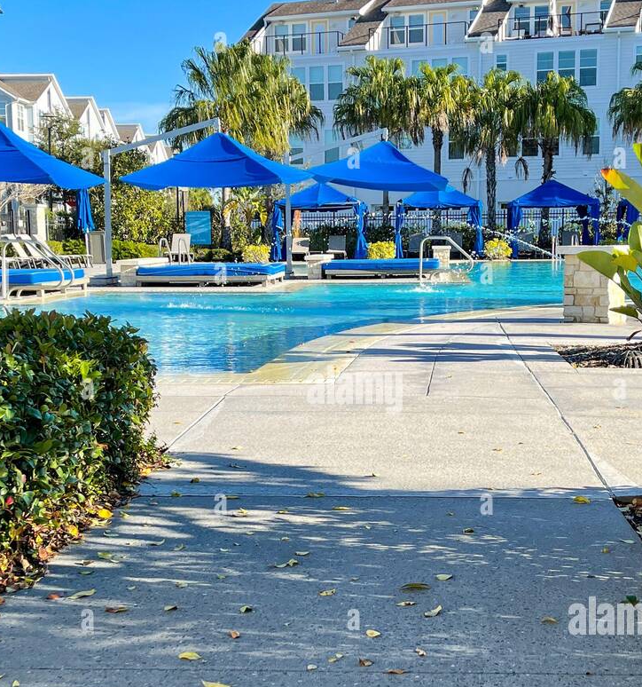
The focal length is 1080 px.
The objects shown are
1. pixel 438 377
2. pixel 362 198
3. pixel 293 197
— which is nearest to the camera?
pixel 438 377

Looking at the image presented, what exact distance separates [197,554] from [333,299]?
21.0m

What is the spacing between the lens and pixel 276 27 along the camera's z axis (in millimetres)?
62409

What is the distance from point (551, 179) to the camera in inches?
1915

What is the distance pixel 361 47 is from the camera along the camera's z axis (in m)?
58.8

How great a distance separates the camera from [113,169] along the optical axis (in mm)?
52840

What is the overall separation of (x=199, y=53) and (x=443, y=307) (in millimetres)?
27285

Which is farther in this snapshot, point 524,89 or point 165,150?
point 165,150

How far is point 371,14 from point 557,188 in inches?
942

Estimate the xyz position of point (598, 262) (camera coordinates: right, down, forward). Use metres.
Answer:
(3.22, -0.94, 12.56)

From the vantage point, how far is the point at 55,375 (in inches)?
226

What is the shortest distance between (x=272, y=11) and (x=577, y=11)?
56.0 feet

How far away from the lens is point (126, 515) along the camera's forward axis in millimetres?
6259

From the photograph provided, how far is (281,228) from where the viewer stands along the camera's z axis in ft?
142

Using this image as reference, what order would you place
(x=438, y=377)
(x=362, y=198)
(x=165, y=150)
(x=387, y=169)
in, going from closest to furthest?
(x=438, y=377) → (x=387, y=169) → (x=362, y=198) → (x=165, y=150)

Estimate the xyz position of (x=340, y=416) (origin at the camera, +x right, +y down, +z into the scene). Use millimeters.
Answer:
(165, 632, 9268)

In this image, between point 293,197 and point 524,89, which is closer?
point 293,197

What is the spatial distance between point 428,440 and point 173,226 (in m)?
41.1

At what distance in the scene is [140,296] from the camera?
27.4 m

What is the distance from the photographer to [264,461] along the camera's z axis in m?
7.63

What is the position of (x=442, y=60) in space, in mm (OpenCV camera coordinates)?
(6443, -14908, 58456)

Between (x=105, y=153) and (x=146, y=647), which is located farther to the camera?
(x=105, y=153)

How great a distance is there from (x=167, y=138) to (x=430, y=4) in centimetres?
2822
